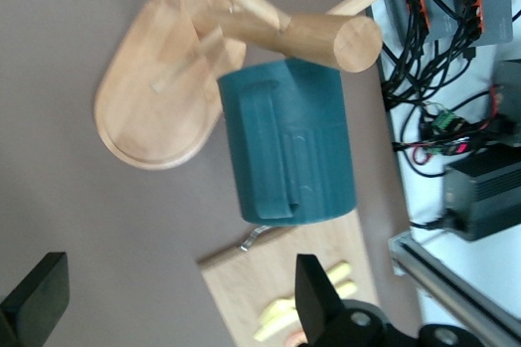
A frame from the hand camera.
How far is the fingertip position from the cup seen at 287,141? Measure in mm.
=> 95
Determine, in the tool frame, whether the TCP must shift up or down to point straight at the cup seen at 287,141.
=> up
